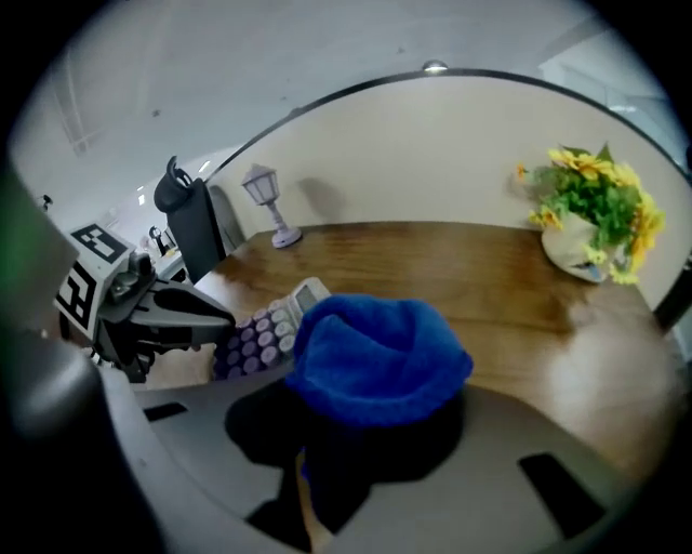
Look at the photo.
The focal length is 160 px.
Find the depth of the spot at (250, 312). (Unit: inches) 8.9 in
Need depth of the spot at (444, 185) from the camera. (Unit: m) 0.242 m
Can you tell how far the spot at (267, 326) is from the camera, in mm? 153 mm
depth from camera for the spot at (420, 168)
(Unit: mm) 243 mm
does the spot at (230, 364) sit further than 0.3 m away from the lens no
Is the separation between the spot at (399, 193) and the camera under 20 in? yes
